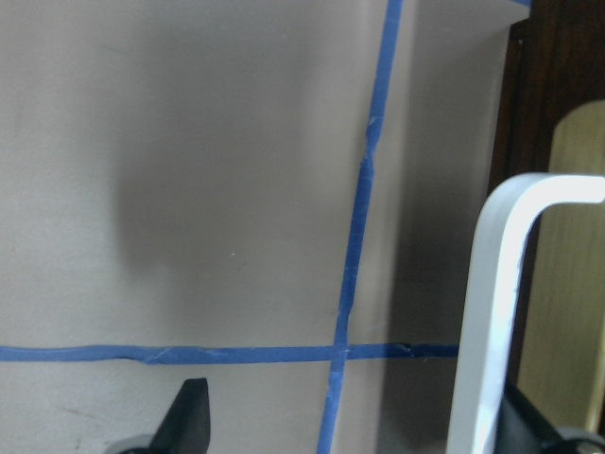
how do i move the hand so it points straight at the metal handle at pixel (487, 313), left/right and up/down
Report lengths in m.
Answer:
right: 0.050, up: 0.029
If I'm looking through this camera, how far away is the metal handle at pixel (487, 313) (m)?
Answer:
0.151
